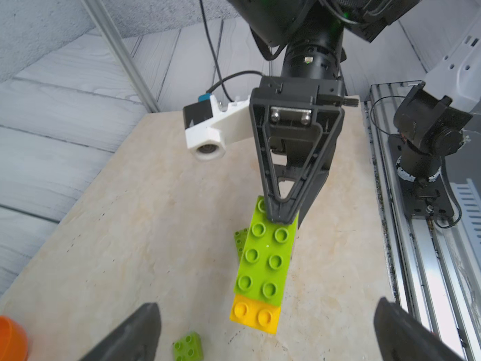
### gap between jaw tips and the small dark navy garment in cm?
This image doesn't seem to have a small dark navy garment in it.

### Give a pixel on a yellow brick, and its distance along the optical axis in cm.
[256, 313], 14.7 centimetres

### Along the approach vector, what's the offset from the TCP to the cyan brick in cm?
I don't see the cyan brick anywhere in the frame.

